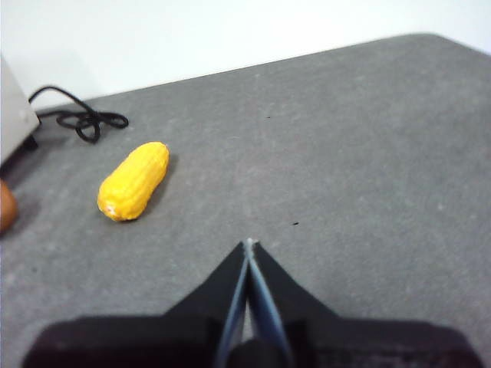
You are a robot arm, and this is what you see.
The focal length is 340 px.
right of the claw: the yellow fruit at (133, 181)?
no

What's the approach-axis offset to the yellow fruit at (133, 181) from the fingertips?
218mm

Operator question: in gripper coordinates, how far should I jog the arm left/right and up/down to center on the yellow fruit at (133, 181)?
121mm left; 55mm down

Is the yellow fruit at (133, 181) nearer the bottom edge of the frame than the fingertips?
no

